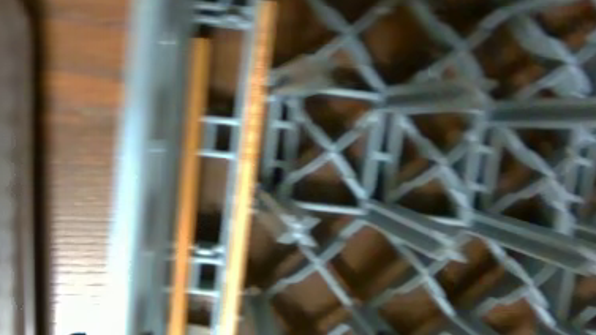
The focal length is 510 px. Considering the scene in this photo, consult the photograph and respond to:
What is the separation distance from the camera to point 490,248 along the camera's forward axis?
273 millimetres

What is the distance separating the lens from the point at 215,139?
242 mm

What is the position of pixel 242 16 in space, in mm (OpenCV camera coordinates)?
(-26, -69, 236)

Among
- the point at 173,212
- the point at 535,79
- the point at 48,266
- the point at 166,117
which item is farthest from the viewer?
the point at 535,79

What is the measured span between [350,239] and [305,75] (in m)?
0.086

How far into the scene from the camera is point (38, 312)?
24.2cm

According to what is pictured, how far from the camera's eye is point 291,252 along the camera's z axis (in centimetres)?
26.4

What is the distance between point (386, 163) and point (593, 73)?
4.37 inches

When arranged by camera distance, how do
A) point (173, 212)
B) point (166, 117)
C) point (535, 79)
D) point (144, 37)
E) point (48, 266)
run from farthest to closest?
point (535, 79) > point (48, 266) > point (173, 212) > point (166, 117) > point (144, 37)

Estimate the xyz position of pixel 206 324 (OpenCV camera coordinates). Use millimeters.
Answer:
(-47, 80, 254)

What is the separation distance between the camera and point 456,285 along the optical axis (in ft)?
0.929

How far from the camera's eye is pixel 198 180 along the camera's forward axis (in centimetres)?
24.7

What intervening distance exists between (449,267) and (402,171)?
0.062m

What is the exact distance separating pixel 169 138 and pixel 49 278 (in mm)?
112

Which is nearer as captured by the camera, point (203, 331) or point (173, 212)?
point (173, 212)

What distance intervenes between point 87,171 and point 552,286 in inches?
9.52

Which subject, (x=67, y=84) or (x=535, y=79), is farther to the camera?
(x=535, y=79)

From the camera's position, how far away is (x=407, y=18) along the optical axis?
263mm

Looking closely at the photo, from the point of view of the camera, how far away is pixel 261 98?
0.771 feet

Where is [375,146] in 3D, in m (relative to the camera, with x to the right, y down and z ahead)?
(0.035, -0.010, 0.252)

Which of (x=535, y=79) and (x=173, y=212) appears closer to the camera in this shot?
(x=173, y=212)

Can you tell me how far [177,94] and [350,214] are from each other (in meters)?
0.103

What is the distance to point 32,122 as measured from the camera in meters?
0.233
